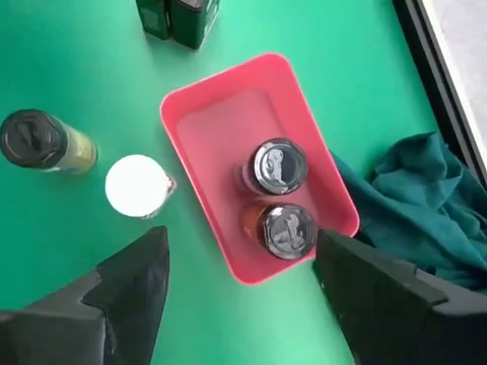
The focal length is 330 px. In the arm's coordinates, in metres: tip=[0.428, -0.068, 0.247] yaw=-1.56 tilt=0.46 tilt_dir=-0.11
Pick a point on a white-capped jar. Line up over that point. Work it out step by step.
White-capped jar: at (135, 187)
Spot straight below the gripper: (213, 223)
Error right in the picture ~ -0.061 m
Error up in the picture ~ 0.029 m
Picture right, in the arm's axes = (cos(yaw), sin(yaw)) = (cos(-1.56), sin(-1.56)) = (0.011, -1.000)
Picture up, in the arm's axes = (-sin(yaw), cos(yaw)) = (1.000, 0.011)
Move = error right * picture right + error up * picture up = -0.061 * (0.011, -1.000) + 0.029 * (1.000, 0.011) = (0.028, 0.061) m
Target = tip + move = (0.428, -0.068) + (0.028, 0.061) = (0.456, -0.007) m
Distance to move = sqrt(0.028**2 + 0.061**2) = 0.067 m
Lined up before moving (within 0.02 m)? 0.067 >= 0.02, so no
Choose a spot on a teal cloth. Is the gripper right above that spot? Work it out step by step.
Teal cloth: at (434, 212)
Spot straight below the gripper: (213, 223)
Error right in the picture ~ 0.197 m
Error up in the picture ~ 0.011 m
Picture right, in the arm's axes = (cos(yaw), sin(yaw)) = (cos(-1.56), sin(-1.56)) = (0.011, -1.000)
Picture up, in the arm's axes = (-sin(yaw), cos(yaw)) = (1.000, 0.011)
Move = error right * picture right + error up * picture up = 0.197 * (0.011, -1.000) + 0.011 * (1.000, 0.011) = (0.013, -0.197) m
Target = tip + move = (0.428, -0.068) + (0.013, -0.197) = (0.441, -0.265) m
Distance to move = sqrt(0.013**2 + (-0.197)**2) = 0.197 m
Lined up (within 0.02 m)? 0.197 >= 0.02, so no
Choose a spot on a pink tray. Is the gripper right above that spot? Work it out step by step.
Pink tray: at (220, 121)
Spot straight below the gripper: (213, 223)
Error right in the picture ~ 0.011 m
Error up in the picture ~ 0.110 m
Picture right, in the arm's axes = (cos(yaw), sin(yaw)) = (cos(-1.56), sin(-1.56)) = (0.011, -1.000)
Picture up, in the arm's axes = (-sin(yaw), cos(yaw)) = (1.000, 0.011)
Move = error right * picture right + error up * picture up = 0.011 * (0.011, -1.000) + 0.110 * (1.000, 0.011) = (0.110, -0.010) m
Target = tip + move = (0.428, -0.068) + (0.110, -0.010) = (0.538, -0.078) m
Distance to move = sqrt(0.110**2 + (-0.010)**2) = 0.110 m
Lined up (within 0.02 m)? 0.110 >= 0.02, so no
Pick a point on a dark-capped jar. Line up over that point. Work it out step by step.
Dark-capped jar: at (38, 141)
Spot straight below the gripper: (213, 223)
Error right in the picture ~ -0.133 m
Error up in the picture ~ 0.061 m
Picture right, in the arm's axes = (cos(yaw), sin(yaw)) = (cos(-1.56), sin(-1.56)) = (0.011, -1.000)
Picture up, in the arm's axes = (-sin(yaw), cos(yaw)) = (1.000, 0.011)
Move = error right * picture right + error up * picture up = -0.133 * (0.011, -1.000) + 0.061 * (1.000, 0.011) = (0.060, 0.134) m
Target = tip + move = (0.428, -0.068) + (0.060, 0.134) = (0.488, 0.066) m
Distance to move = sqrt(0.060**2 + 0.134**2) = 0.147 m
Lined up before moving (within 0.02 m)? 0.147 >= 0.02, so no
